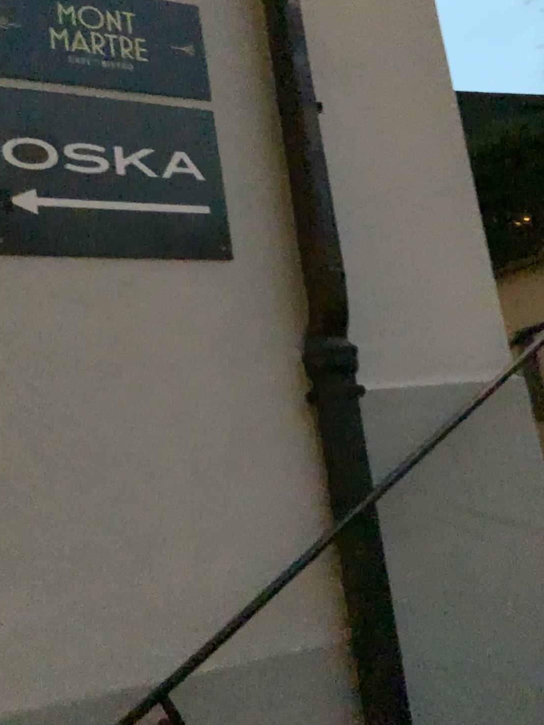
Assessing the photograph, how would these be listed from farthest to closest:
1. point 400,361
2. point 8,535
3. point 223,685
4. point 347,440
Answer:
point 400,361, point 347,440, point 223,685, point 8,535

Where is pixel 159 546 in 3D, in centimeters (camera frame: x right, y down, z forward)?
(-24, 39, 172)

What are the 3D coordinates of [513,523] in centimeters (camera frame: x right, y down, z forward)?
(62, 41, 208)

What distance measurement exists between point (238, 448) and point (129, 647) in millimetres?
472

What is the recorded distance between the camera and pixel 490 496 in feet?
6.78

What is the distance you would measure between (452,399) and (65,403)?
983 mm

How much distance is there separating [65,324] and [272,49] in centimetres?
96

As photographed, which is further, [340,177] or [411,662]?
[340,177]

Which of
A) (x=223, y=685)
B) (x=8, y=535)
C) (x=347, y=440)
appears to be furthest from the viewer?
(x=347, y=440)

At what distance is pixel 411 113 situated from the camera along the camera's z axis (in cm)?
231

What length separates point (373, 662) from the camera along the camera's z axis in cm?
179

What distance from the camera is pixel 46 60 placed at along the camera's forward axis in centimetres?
186

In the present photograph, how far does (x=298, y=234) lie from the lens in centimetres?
201

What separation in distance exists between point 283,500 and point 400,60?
1347 mm

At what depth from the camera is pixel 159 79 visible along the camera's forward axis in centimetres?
197

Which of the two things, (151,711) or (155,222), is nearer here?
(151,711)

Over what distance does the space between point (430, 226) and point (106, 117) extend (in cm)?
93

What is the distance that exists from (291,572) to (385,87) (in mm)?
1377

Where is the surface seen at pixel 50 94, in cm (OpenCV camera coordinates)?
(-51, -62, 184)

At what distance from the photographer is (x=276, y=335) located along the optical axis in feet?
6.39

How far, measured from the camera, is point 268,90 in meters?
2.10

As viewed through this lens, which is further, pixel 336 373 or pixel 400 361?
pixel 400 361

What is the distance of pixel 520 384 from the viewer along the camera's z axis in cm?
219
